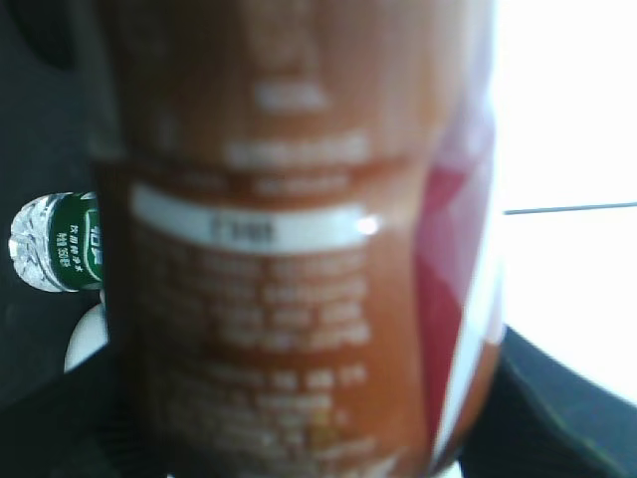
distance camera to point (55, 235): 232 mm.
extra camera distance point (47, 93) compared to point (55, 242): 38 mm.
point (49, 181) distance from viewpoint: 267 mm.
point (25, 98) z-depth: 256 mm.
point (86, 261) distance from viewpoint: 227 mm.
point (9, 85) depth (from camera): 249 mm.
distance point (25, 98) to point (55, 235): 80 mm.
